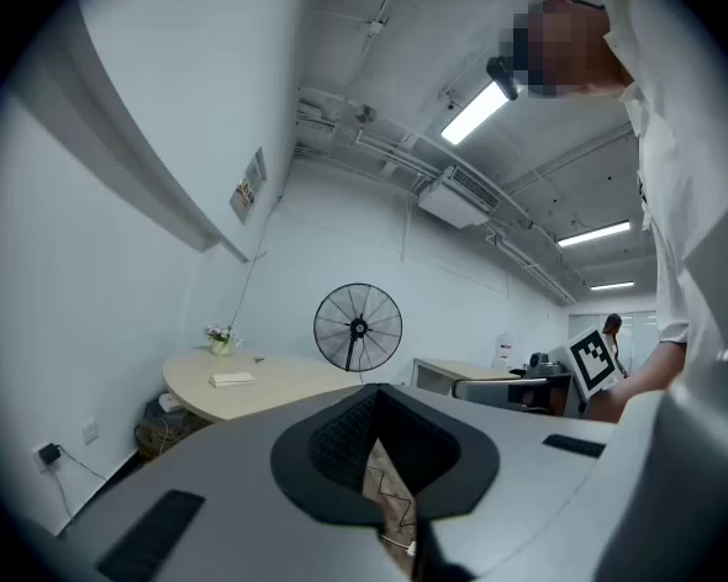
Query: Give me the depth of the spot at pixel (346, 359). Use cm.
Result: 163.1 centimeters
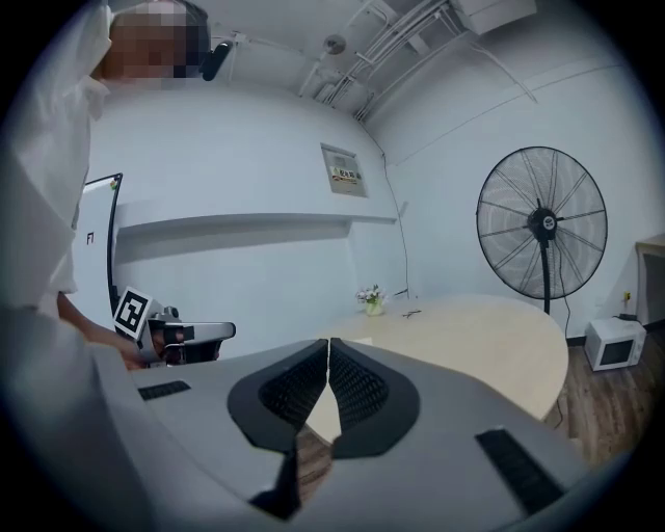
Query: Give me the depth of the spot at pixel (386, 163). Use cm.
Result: 175.8 centimeters
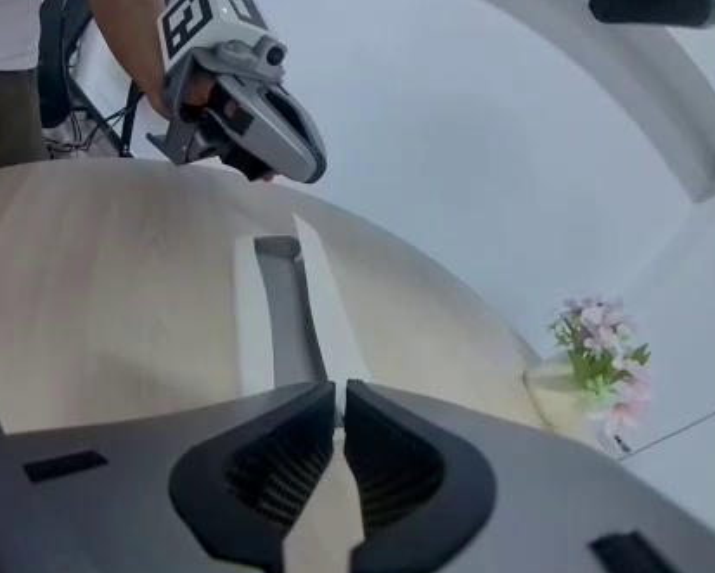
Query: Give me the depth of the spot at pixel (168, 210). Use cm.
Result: 19.3 centimeters
